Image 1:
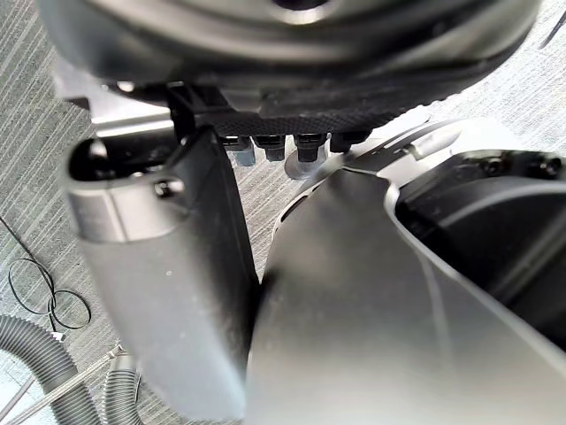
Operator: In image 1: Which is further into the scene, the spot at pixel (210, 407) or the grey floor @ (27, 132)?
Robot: The grey floor @ (27, 132).
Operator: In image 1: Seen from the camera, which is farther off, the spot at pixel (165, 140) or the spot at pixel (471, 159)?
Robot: The more distant is the spot at pixel (471, 159).
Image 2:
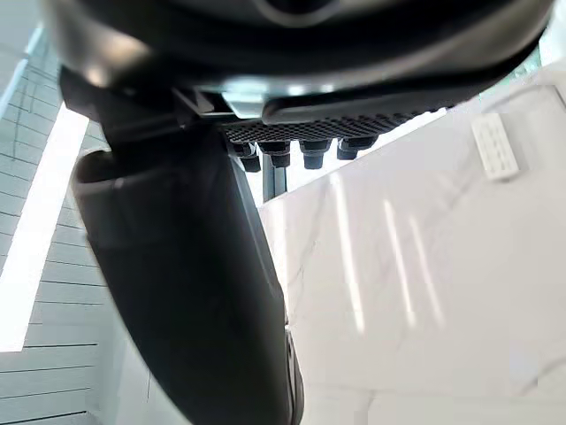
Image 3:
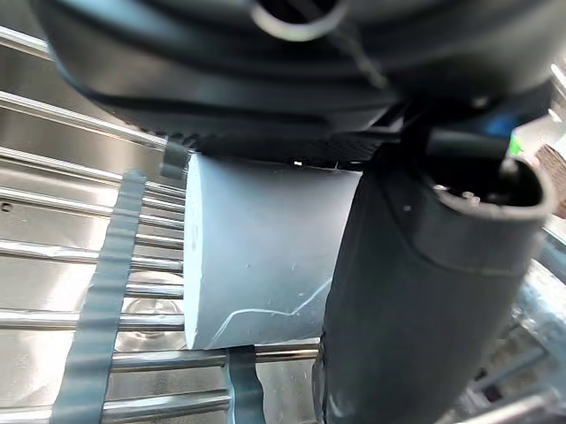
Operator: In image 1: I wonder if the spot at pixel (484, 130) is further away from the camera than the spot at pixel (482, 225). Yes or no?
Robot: yes
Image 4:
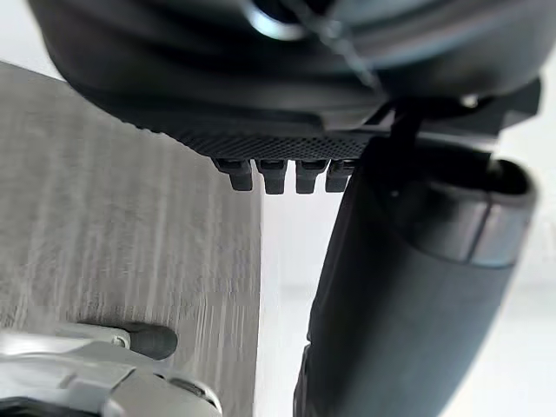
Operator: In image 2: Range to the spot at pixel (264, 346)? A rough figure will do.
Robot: The camera is 0.07 m from the spot at pixel (264, 346).
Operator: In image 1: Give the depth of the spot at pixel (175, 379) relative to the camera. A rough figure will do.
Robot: 0.06 m from the camera.
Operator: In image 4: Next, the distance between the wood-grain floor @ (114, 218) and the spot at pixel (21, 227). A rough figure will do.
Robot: It's about 0.15 m.
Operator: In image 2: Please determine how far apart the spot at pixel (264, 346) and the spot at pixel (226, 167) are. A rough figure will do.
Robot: Straight line: 0.04 m.
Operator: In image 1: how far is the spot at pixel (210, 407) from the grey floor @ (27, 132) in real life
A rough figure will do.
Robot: roughly 1.02 m
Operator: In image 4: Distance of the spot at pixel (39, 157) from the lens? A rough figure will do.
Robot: The depth is 0.51 m.
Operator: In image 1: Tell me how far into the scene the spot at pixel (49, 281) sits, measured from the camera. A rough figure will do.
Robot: I'd estimate 0.84 m.
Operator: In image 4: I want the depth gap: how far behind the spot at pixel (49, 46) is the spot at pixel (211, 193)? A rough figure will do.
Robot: 0.66 m behind.
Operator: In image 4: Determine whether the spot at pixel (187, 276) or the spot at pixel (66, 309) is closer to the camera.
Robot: The spot at pixel (66, 309) is closer to the camera.
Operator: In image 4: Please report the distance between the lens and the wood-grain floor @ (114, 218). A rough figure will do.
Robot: I'd estimate 0.55 m.
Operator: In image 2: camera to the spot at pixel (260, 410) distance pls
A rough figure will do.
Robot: Roughly 0.07 m from the viewpoint.
